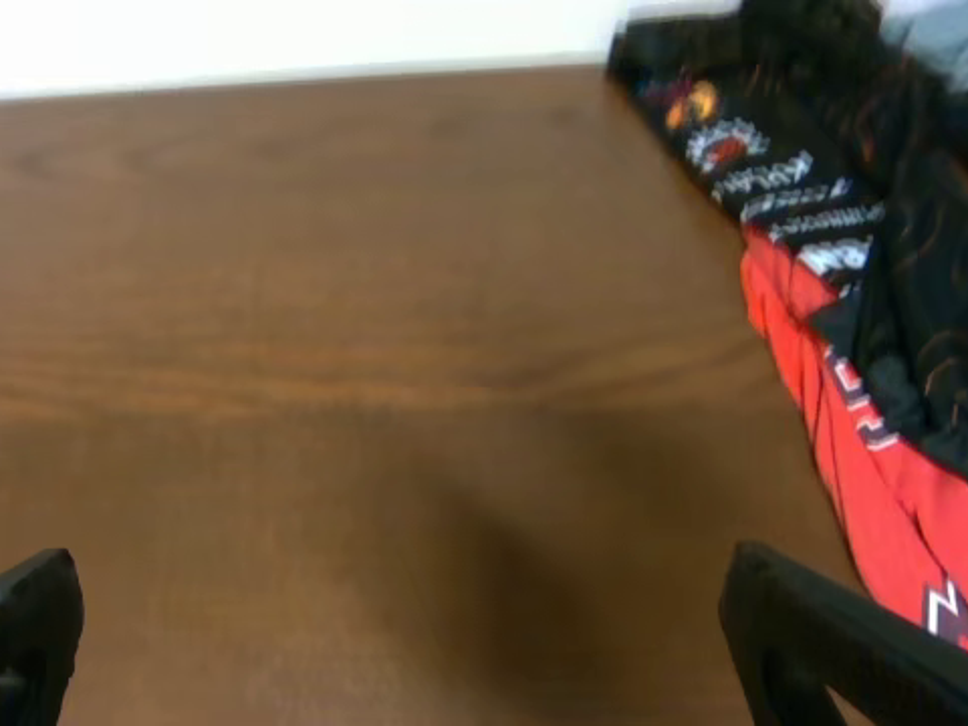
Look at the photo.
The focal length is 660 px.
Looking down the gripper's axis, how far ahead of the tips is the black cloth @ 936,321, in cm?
Approximately 20.2 cm.
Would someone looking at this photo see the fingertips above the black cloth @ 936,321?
No.
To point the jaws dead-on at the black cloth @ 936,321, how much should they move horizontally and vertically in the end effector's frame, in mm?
Shift 242 mm right and 34 mm down.
